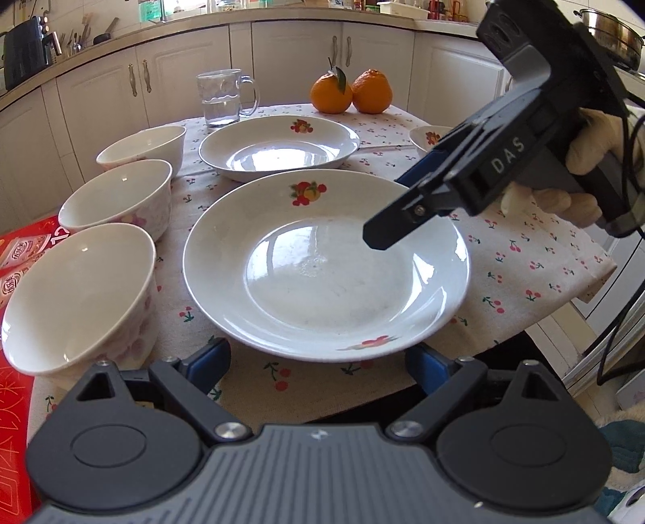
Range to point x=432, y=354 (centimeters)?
11.1

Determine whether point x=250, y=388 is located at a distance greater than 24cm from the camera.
no

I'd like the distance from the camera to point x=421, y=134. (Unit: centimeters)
36.9

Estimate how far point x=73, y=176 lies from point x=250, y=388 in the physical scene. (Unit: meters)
1.408

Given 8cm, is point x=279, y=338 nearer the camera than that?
no

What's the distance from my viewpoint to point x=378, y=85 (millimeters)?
479

